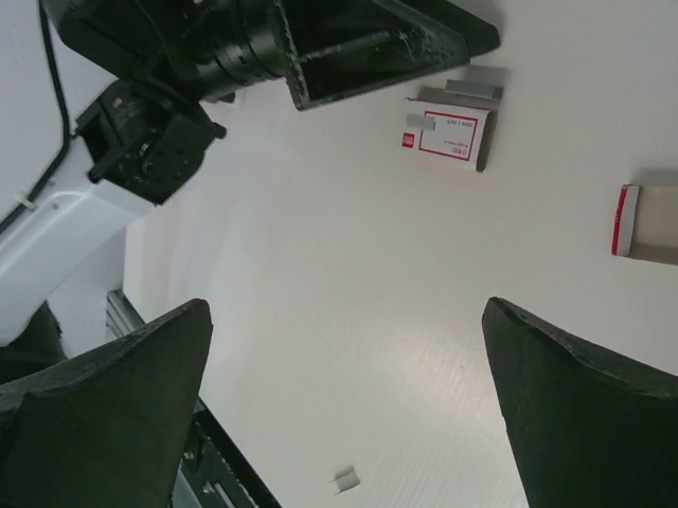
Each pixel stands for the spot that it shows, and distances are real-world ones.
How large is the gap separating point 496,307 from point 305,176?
1.043 feet

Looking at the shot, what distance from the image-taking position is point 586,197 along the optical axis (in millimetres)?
253

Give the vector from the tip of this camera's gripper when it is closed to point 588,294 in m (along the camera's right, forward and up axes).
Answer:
(0.141, 0.107, -0.006)

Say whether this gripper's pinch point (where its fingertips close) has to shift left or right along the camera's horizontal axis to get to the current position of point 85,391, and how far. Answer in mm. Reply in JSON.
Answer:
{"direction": "left", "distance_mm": 46}

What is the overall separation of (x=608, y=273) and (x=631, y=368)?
0.612 feet

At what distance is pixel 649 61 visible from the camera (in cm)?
22.5

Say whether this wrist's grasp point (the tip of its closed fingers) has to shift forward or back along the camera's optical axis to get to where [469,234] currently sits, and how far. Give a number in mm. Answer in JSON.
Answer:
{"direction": "forward", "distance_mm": 159}

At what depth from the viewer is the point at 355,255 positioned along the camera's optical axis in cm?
39.1

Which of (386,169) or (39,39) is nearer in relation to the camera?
(386,169)

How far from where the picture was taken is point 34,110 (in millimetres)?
688

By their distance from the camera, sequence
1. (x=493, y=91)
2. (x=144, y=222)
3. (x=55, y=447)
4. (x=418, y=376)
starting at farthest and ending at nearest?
1. (x=144, y=222)
2. (x=418, y=376)
3. (x=493, y=91)
4. (x=55, y=447)

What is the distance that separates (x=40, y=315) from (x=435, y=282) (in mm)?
349

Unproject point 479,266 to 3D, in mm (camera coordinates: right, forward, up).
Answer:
(95, 306, -8)

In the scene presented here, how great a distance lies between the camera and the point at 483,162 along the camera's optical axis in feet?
0.974

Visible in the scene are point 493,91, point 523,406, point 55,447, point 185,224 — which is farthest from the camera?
point 185,224

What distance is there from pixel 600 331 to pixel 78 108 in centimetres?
77.4

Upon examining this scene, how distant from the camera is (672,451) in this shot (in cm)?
6.1

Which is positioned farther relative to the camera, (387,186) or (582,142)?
(387,186)

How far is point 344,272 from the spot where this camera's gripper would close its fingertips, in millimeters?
254

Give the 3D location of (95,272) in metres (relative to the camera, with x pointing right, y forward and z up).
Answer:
(-0.457, 0.866, -0.035)

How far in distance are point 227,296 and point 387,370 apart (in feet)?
0.847

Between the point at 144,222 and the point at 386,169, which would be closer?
the point at 386,169

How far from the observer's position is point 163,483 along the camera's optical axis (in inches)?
4.37

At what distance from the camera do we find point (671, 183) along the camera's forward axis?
0.223m

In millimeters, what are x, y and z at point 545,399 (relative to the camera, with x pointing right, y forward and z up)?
(46, 101, -33)

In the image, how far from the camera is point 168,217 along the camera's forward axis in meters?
0.662
